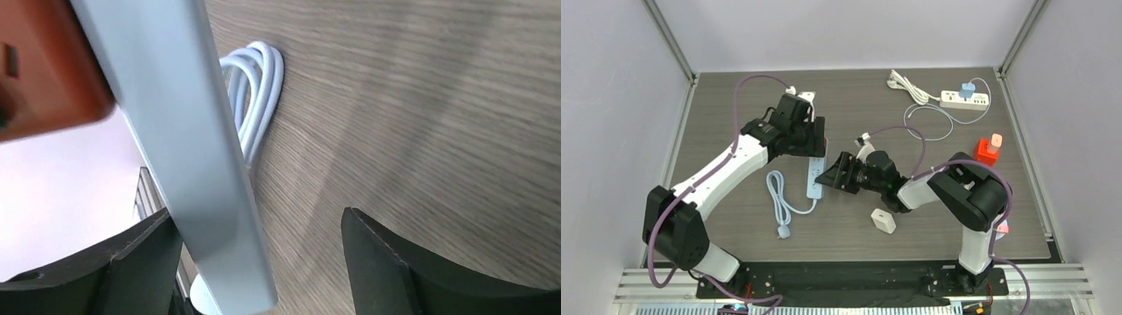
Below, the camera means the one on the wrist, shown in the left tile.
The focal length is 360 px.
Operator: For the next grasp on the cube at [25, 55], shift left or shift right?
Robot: Easy: left.
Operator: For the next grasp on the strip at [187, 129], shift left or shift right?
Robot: Easy: left.
